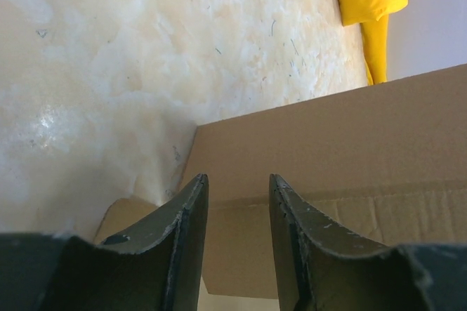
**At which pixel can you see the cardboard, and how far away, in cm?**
(371, 143), 13.7 centimetres

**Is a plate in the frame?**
no

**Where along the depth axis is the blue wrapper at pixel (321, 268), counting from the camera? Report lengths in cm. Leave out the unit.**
not visible

